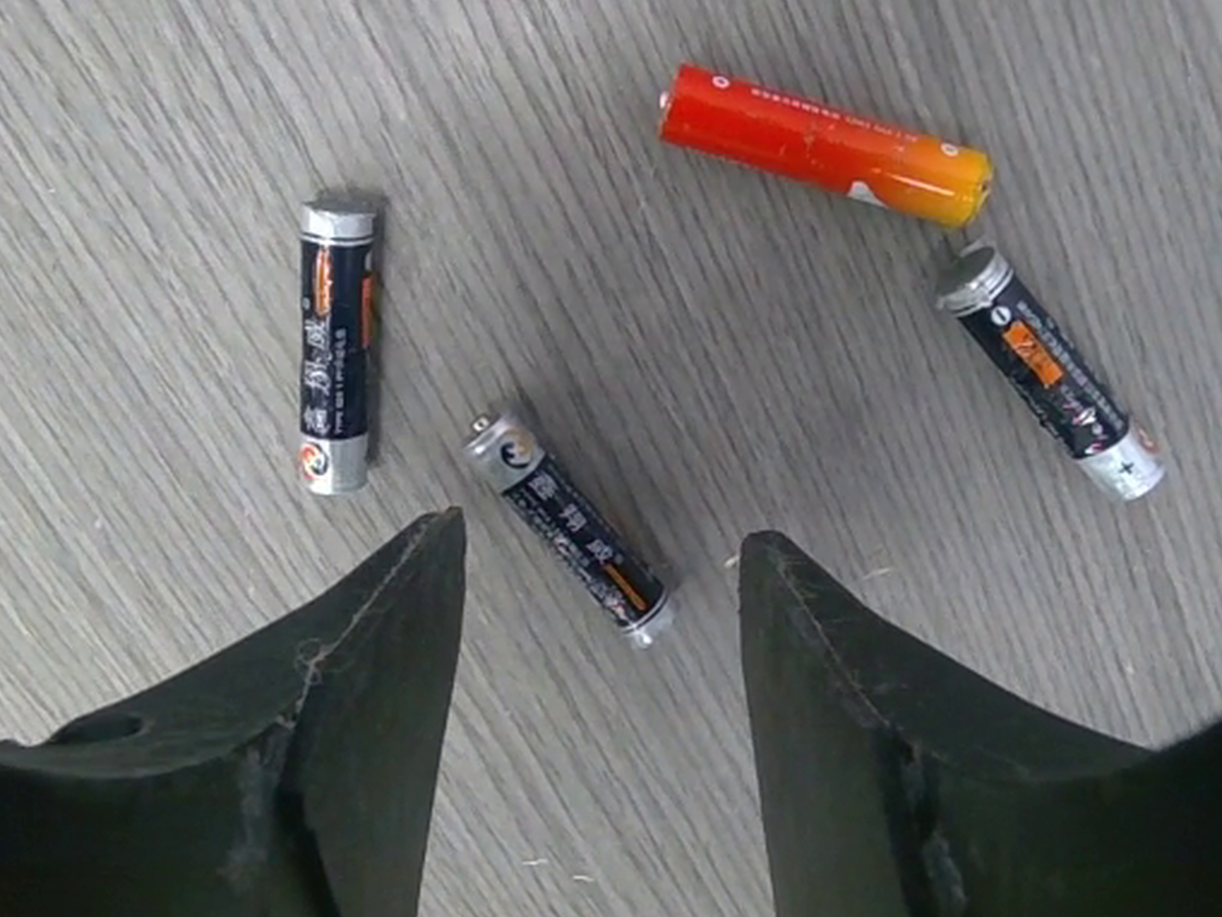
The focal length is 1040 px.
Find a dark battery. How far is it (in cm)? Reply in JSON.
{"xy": [524, 471], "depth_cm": 15.3}
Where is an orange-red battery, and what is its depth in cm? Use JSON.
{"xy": [735, 121], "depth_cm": 13.2}
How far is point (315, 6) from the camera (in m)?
0.139
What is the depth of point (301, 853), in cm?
7.2
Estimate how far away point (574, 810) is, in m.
0.183
